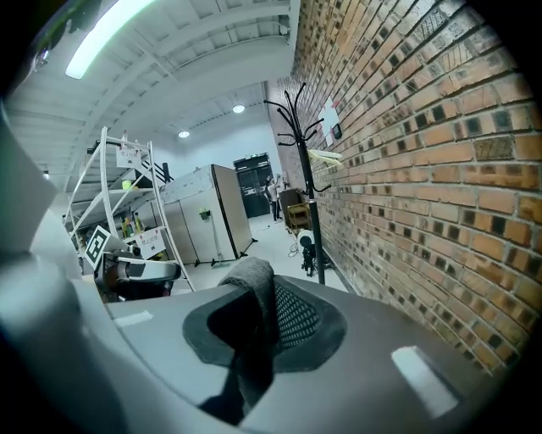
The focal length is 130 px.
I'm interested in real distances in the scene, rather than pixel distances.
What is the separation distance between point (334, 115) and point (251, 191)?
5.379 metres

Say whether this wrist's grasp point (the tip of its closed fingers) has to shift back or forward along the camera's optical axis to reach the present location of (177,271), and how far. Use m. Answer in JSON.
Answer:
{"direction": "forward", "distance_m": 0.057}

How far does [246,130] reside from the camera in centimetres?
523.7

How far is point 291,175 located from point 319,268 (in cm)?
290.6

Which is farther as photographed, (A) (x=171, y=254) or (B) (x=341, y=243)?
(A) (x=171, y=254)

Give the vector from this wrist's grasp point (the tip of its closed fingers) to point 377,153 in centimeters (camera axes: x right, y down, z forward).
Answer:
(52.0, -35.6, 37.1)

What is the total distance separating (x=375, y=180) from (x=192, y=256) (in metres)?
3.093

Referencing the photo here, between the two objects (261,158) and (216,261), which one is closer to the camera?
(216,261)

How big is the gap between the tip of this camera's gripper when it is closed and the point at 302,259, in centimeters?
197.2

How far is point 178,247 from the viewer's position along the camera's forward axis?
2428mm

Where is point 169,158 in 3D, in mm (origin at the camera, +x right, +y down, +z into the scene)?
(-4592, -2559, 4612)

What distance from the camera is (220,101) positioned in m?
3.994

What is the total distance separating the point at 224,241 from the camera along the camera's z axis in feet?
7.318

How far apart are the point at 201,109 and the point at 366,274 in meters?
6.934

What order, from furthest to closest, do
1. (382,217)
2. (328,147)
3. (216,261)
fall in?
(216,261) → (328,147) → (382,217)

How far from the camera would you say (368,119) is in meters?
0.440

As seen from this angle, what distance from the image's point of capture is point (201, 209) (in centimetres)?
211.8

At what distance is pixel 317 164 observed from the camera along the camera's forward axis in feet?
4.494

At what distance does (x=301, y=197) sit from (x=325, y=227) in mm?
1389

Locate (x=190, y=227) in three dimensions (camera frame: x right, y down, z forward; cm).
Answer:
(-158.3, 24.0, 227.4)

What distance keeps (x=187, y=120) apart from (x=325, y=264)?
23.759 feet

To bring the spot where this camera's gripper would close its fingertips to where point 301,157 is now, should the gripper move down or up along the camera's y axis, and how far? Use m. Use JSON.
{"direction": "up", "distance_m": 0.416}

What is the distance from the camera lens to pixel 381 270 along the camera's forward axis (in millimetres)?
591

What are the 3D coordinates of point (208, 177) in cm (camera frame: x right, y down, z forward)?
(-108.4, -65.7, 204.1)

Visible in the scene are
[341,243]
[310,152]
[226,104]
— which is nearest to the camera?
[310,152]

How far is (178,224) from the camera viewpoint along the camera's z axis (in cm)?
231.0

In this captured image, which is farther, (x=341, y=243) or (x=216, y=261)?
(x=216, y=261)
